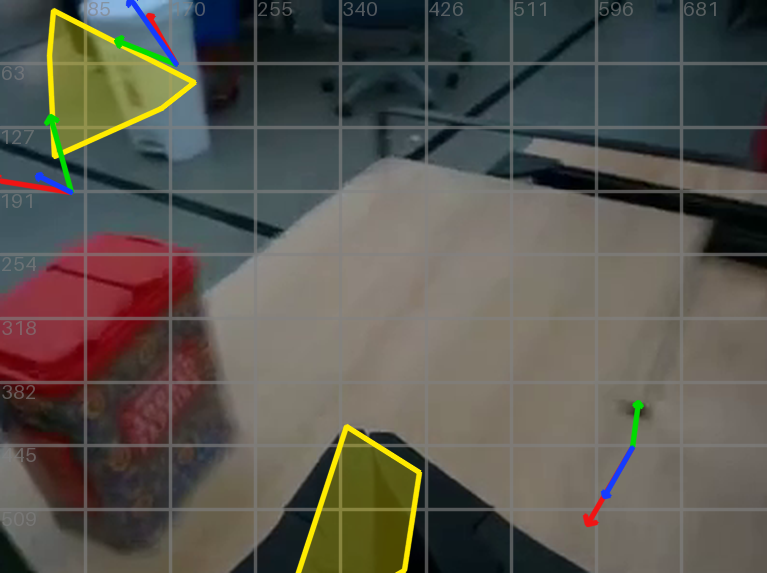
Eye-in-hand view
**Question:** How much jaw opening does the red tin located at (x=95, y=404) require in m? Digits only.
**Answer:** 0.067

